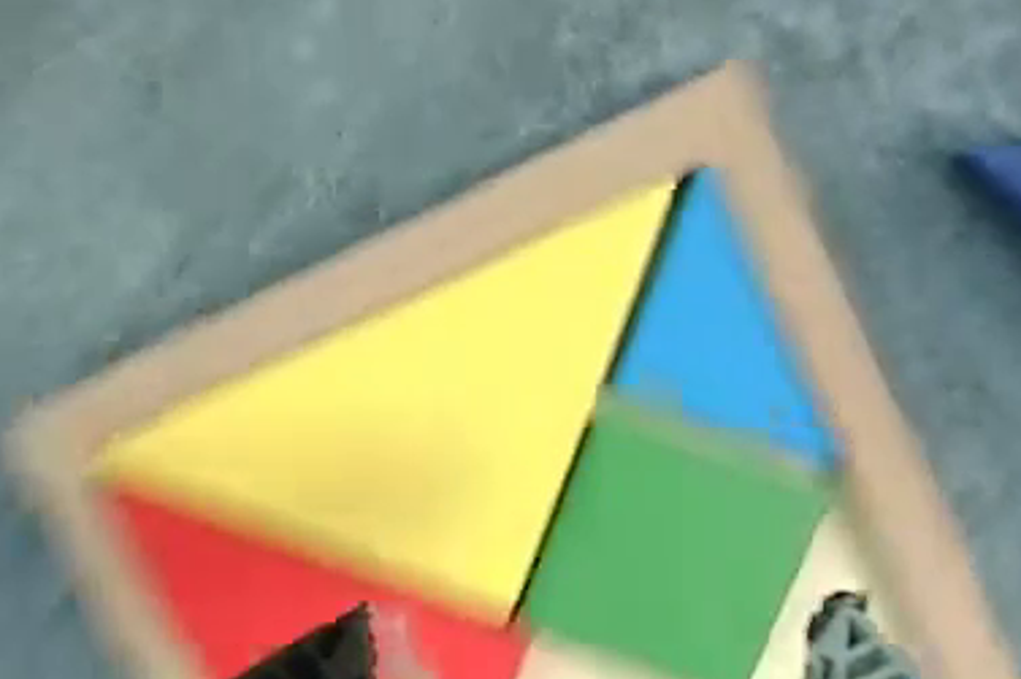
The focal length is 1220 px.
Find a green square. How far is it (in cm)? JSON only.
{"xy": [678, 539], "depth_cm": 17.7}
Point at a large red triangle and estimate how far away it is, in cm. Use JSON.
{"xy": [239, 593], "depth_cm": 18.5}
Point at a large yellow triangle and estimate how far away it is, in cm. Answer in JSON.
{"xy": [402, 450], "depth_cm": 17.8}
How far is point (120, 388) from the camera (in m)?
0.182
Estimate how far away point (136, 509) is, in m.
0.185
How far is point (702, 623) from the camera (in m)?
0.178
